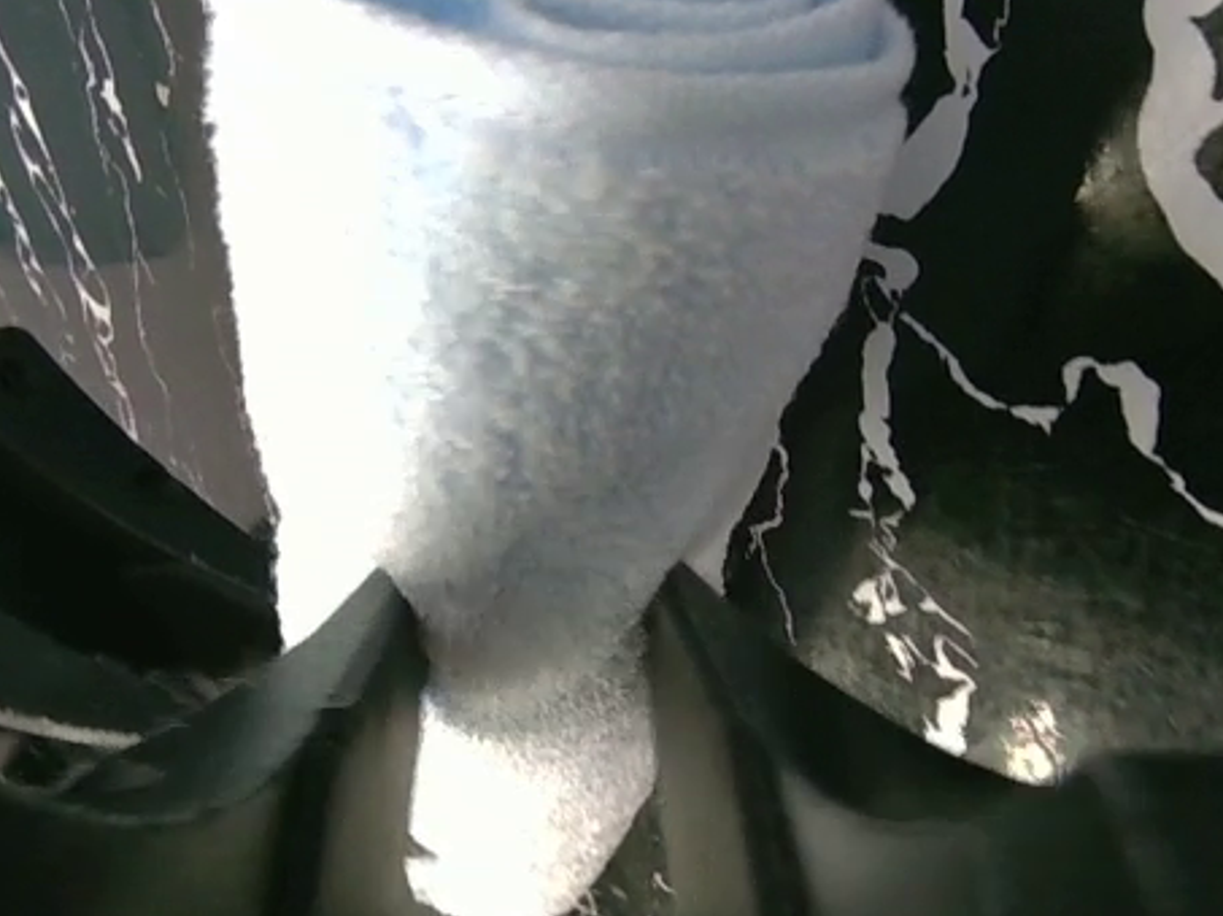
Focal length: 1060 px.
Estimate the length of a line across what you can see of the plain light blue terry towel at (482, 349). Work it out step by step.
Physical span ≈ 6.4 cm
Edges: (229, 259), (769, 451)
Span in the image = √((769 - 229)² + (451 - 259)²) = 573 px
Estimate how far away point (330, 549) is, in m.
0.135
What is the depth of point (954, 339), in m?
0.129
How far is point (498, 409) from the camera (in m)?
0.107
